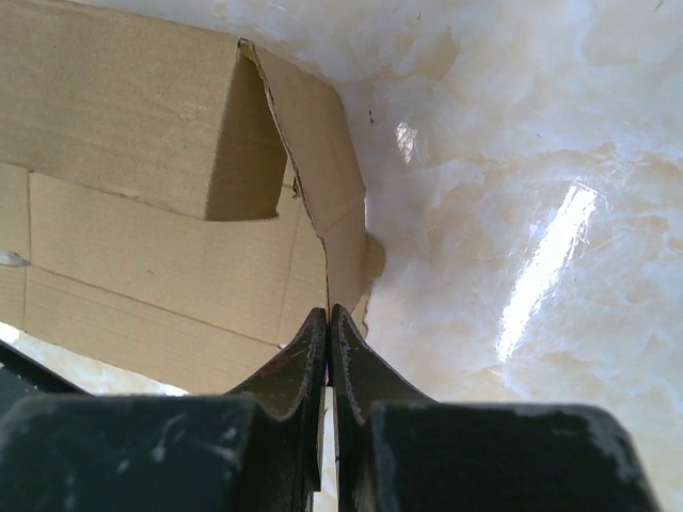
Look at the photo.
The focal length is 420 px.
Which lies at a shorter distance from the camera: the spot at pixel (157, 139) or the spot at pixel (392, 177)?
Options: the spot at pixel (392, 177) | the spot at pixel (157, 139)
the spot at pixel (157, 139)
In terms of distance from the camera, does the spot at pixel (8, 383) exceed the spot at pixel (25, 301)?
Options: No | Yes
Yes
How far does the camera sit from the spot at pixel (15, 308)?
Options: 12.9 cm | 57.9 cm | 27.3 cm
27.3 cm
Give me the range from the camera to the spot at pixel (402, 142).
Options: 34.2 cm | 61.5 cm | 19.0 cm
19.0 cm
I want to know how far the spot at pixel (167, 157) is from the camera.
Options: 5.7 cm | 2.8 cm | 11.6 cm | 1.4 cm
11.6 cm
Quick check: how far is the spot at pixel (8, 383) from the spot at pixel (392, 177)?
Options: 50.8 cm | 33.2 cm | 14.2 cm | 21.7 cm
33.2 cm
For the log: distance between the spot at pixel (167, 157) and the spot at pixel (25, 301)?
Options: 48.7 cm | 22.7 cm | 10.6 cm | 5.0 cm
22.7 cm
